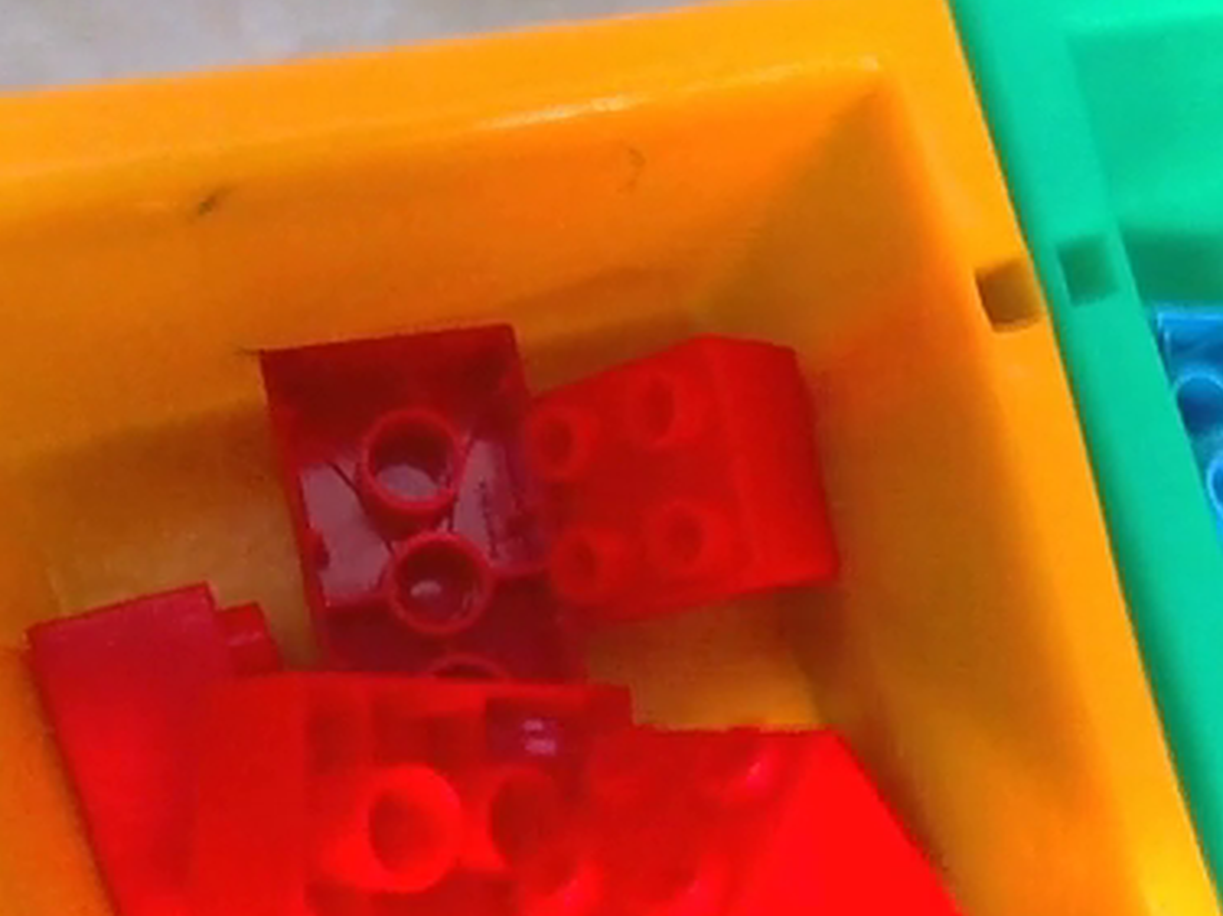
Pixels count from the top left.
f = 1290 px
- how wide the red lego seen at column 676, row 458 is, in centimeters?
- Looks like 3.6cm.
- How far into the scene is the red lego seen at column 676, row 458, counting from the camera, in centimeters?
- Approximately 16.4cm.
